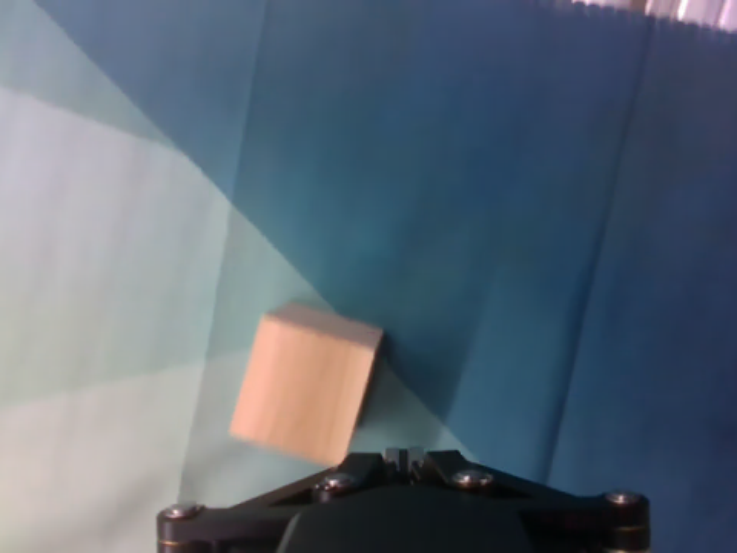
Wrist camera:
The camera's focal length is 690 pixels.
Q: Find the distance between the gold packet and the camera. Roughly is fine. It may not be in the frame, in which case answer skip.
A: skip
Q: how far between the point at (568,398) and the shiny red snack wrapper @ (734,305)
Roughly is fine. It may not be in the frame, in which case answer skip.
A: skip
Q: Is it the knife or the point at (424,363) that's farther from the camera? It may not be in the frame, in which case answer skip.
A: skip
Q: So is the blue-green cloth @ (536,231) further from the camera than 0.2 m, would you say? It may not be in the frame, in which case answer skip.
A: Yep.
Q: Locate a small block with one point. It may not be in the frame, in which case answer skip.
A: (309,381)
